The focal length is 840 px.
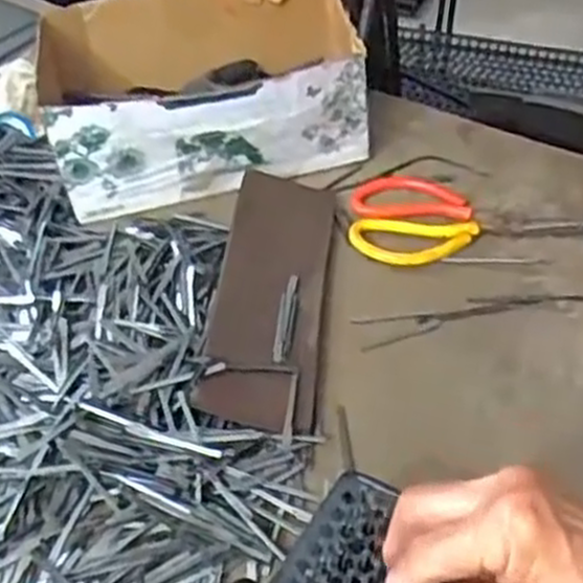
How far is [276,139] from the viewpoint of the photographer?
0.74m

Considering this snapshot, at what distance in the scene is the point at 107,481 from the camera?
547mm

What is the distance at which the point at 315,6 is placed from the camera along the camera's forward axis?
84.1cm

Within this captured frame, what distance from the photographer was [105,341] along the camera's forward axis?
2.020 ft

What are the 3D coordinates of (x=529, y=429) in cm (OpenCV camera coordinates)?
(16.0, 9.4, 57.2)

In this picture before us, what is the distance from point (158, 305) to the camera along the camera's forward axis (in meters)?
0.64

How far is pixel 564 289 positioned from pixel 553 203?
0.342 ft

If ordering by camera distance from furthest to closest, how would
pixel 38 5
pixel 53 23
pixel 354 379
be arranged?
pixel 38 5 > pixel 53 23 > pixel 354 379

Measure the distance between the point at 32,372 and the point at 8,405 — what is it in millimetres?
30

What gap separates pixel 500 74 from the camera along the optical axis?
1.05m

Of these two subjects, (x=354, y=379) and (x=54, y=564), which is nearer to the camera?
(x=54, y=564)

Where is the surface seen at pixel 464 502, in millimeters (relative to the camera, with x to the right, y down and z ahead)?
(76, 93, 371)

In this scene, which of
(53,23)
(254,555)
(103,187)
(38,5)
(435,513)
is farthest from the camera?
(38,5)

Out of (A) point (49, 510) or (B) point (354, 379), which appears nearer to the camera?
(A) point (49, 510)

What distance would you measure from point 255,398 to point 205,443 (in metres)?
0.05

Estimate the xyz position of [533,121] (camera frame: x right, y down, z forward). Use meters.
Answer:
(0.228, -0.160, 0.809)

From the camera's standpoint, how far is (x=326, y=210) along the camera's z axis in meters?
0.76

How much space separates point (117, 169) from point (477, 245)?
31.5 cm

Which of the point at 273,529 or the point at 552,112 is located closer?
the point at 273,529

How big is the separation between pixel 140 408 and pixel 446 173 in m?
0.36

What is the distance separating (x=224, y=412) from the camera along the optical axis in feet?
1.87

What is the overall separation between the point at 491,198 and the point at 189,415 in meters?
0.34

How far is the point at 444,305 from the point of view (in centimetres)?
65.7
